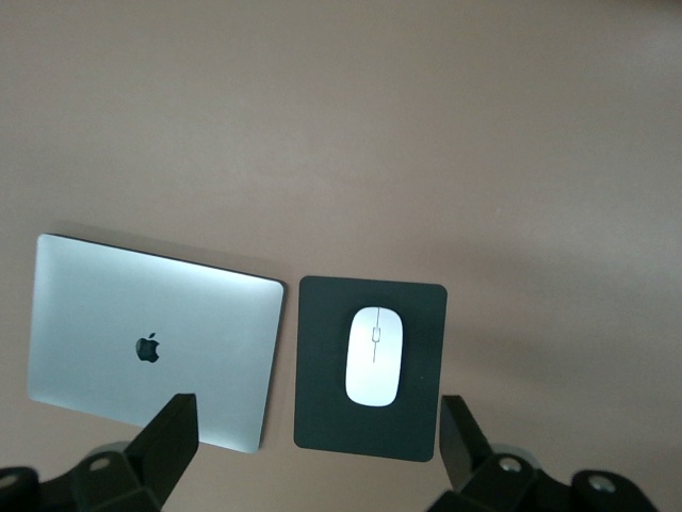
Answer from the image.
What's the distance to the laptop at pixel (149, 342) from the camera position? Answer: 48.6 centimeters.
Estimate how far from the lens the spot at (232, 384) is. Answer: 48.0 centimeters.
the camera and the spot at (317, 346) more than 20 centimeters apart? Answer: Yes.
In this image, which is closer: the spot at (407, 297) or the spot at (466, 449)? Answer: The spot at (466, 449).
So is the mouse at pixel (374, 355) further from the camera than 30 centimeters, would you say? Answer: Yes.
